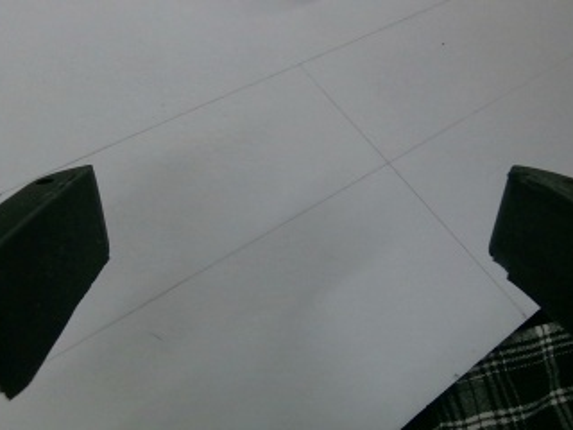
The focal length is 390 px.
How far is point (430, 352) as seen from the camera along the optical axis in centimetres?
18.7

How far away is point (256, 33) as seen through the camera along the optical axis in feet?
0.895

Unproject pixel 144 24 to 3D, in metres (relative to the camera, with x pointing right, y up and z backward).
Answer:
(-0.099, 0.133, -0.267)

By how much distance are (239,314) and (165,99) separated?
14.1 centimetres

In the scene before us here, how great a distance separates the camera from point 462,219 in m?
0.221

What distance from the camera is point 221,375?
172 mm

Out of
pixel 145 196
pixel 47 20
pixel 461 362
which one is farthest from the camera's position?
pixel 47 20

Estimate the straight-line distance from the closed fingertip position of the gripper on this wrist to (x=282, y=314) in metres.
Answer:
0.095

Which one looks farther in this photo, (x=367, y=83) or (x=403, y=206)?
(x=367, y=83)

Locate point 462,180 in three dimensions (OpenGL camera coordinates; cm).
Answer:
(10.4, 2.1, -23.3)

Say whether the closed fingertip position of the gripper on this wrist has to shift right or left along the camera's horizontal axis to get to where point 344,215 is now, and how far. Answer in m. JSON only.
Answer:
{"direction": "right", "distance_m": 0.031}

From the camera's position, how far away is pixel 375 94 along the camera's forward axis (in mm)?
257

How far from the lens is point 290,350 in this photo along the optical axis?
0.591 ft

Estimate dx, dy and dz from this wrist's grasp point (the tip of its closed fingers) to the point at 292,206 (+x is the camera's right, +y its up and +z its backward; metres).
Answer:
(0.002, 0.000, -0.106)

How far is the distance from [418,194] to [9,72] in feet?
0.856

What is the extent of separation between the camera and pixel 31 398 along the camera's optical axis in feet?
0.526

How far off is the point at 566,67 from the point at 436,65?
9.9 centimetres

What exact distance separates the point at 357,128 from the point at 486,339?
13.7 centimetres

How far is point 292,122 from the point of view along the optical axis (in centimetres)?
24.0

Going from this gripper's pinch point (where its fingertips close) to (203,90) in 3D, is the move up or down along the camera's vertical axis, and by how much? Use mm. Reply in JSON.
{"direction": "up", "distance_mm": 74}

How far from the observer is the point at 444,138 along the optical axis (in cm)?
24.6

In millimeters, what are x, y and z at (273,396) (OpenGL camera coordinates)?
(-6, -80, -171)

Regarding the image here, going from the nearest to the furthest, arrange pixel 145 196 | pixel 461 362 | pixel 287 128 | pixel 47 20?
pixel 461 362, pixel 145 196, pixel 287 128, pixel 47 20

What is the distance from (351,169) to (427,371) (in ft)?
0.372

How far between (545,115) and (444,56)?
77mm

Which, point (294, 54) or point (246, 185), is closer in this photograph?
point (246, 185)

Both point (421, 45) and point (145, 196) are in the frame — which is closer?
point (145, 196)
